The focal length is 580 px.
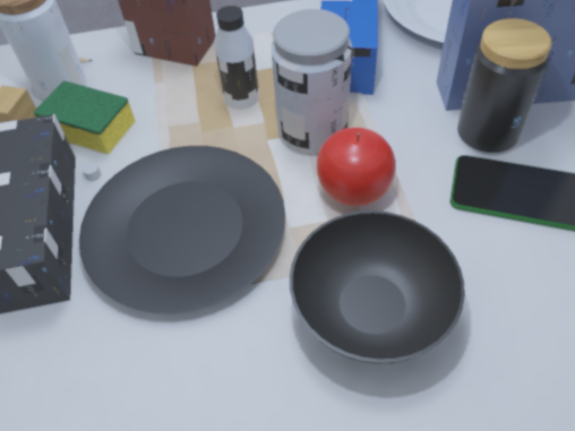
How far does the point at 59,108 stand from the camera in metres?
0.681

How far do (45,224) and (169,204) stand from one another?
0.135 metres

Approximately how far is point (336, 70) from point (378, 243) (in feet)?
0.579

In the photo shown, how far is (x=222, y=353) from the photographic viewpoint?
0.530 m

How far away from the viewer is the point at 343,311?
0.545 metres

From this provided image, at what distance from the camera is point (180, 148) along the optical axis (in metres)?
0.666

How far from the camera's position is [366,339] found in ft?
1.726

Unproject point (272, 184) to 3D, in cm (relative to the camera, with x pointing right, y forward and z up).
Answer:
(-1.6, 62.7, 3.3)

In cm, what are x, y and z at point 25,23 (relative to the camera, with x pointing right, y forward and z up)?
(-29.6, 65.0, 21.7)

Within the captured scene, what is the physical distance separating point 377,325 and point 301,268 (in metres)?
0.086

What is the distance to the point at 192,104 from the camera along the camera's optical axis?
73.1 centimetres

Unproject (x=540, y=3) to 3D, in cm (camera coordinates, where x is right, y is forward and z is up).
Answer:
(25.7, 59.0, 21.5)

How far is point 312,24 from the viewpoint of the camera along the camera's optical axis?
583 mm

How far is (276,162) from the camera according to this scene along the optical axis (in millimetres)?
666

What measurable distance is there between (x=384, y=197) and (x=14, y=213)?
0.371 m

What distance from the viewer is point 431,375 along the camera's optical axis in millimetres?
510
